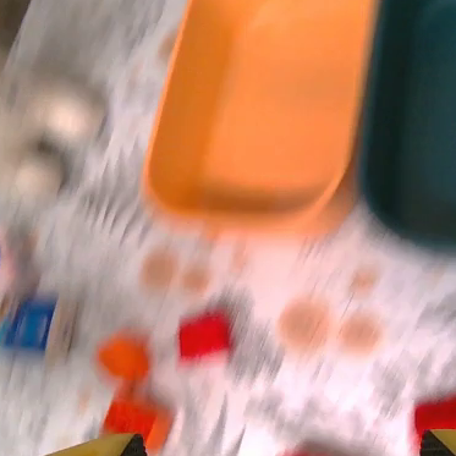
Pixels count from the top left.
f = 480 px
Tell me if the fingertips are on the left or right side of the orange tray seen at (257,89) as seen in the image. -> right
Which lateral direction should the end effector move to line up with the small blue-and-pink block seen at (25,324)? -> left
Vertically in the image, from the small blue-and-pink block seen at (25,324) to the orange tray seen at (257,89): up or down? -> up
